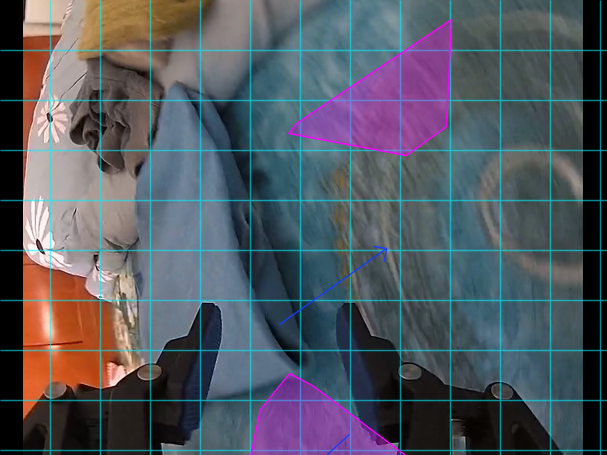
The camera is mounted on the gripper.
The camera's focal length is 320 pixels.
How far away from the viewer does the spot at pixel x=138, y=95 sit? 26.3 cm, roughly.
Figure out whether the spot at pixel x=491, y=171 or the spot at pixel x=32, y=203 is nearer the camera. The spot at pixel x=491, y=171, I think.
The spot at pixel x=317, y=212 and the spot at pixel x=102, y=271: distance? Around 72.4 cm, point to point.
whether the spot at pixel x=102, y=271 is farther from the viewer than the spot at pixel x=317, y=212 Yes
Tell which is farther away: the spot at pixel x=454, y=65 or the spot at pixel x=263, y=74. The spot at pixel x=263, y=74 is the farther one.
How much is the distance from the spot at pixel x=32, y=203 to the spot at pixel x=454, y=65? Around 97.7 cm.
